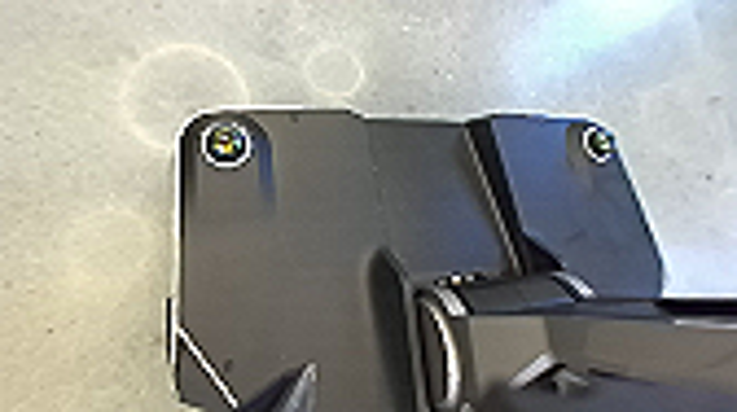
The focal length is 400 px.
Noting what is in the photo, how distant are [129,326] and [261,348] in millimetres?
390

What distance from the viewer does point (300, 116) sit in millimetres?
493

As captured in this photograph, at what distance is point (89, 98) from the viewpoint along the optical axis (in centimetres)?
71.7

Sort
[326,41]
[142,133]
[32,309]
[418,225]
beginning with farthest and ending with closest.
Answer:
1. [326,41]
2. [142,133]
3. [32,309]
4. [418,225]

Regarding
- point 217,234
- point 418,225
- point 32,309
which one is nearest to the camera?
point 217,234

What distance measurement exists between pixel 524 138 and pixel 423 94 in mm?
383

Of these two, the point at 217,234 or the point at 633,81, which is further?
the point at 633,81

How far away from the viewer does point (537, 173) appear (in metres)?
0.57

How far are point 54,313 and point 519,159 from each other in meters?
0.76

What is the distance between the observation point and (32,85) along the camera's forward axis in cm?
69.3

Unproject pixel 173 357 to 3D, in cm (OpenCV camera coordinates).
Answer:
(-19.3, 15.0, 39.3)

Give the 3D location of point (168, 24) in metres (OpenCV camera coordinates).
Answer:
(-0.392, -0.359, 0.782)

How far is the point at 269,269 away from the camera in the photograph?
0.43 m

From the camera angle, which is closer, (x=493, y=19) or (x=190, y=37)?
(x=190, y=37)

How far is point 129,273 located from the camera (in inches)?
26.45

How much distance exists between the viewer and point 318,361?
40.4 centimetres

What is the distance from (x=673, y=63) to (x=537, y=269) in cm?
110.3

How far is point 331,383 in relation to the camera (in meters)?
0.40

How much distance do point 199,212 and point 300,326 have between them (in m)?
0.16

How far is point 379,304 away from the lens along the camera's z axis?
1.405ft

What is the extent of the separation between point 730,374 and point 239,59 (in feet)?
2.77

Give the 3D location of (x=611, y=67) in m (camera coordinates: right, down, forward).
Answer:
(0.684, -0.389, 1.118)

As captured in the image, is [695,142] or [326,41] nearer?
[326,41]
